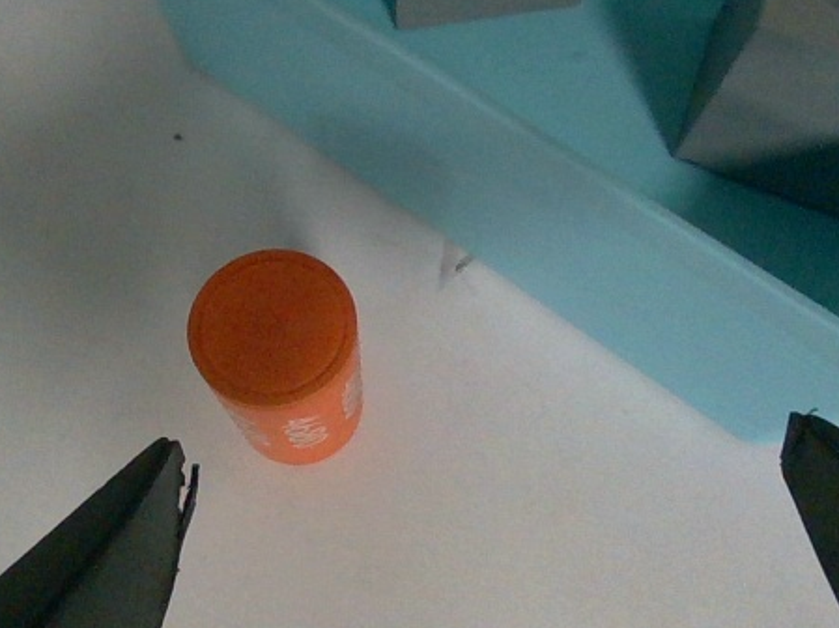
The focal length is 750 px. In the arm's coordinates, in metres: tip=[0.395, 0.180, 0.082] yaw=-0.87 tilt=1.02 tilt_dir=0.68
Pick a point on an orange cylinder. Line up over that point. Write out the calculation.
Orange cylinder: at (271, 326)
Spot straight below the gripper: (394, 586)
Error right in the picture ≈ -0.038 m
Error up in the picture ≈ 0.056 m
Picture right, in the arm's axes = (cos(yaw), sin(yaw)) = (cos(-0.87), sin(-0.87)) = (0.645, -0.764)
Picture up, in the arm's axes = (-sin(yaw), cos(yaw)) = (0.764, 0.645)
Move = error right * picture right + error up * picture up = -0.038 * (0.645, -0.764) + 0.056 * (0.764, 0.645) = (0.018, 0.065) m
New position = tip + move = (0.395, 0.180) + (0.018, 0.065) = (0.413, 0.245) m
Distance to move = sqrt(0.018^2 + 0.065^2) = 0.067 m
Lined up before moving (within 0.02 m)? 0.067 >= 0.02, so no
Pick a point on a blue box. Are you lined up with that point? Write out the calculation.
Blue box: at (516, 129)
Spot straight below the gripper: (394, 586)
Error right in the picture ≈ 0.027 m
Error up in the picture ≈ 0.106 m
Picture right, in the arm's axes = (cos(yaw), sin(yaw)) = (cos(-0.87), sin(-0.87)) = (0.645, -0.764)
Picture up, in the arm's axes = (-sin(yaw), cos(yaw)) = (0.764, 0.645)
Move = error right * picture right + error up * picture up = 0.027 * (0.645, -0.764) + 0.106 * (0.764, 0.645) = (0.098, 0.048) m
New position = tip + move = (0.395, 0.180) + (0.098, 0.048) = (0.493, 0.228) m
Distance to move = sqrt(0.098^2 + 0.048^2) = 0.109 m
Lined up (within 0.02 m)? 0.109 >= 0.02, so no
